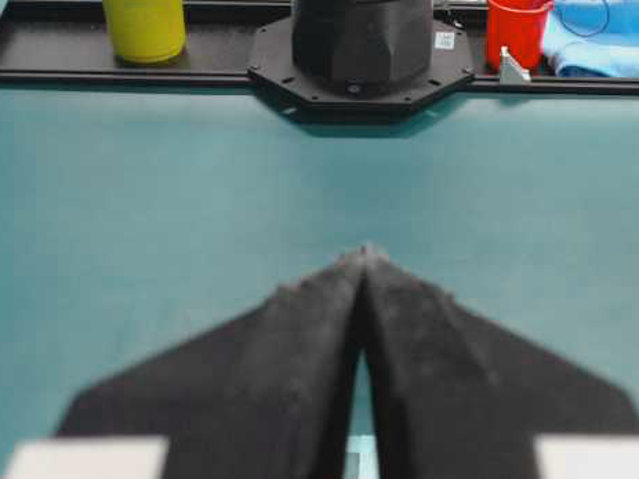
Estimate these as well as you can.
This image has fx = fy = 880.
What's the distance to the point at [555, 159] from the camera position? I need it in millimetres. 751 mm
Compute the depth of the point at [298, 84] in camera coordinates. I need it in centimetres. 81.3 cm
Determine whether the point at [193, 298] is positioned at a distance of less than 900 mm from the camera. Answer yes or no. Yes
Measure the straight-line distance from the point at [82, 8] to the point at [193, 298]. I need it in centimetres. 56.2 cm
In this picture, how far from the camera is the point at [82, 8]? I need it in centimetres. 101.4 cm
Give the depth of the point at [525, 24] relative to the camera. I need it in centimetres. 86.2 cm
